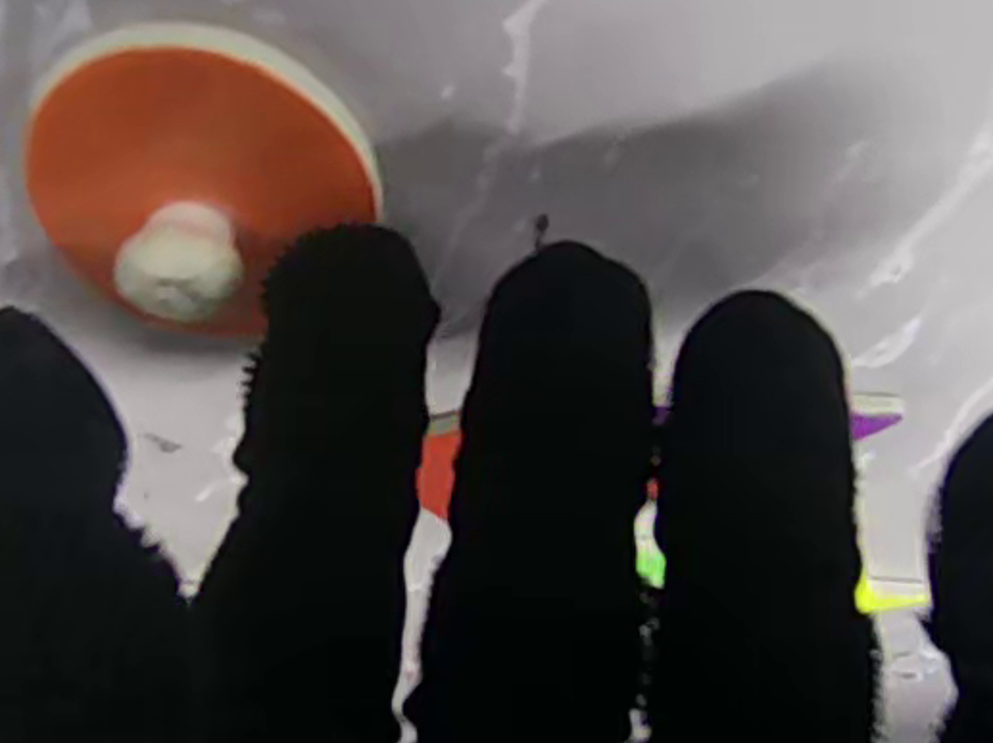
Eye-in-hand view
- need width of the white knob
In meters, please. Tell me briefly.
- 0.015 m
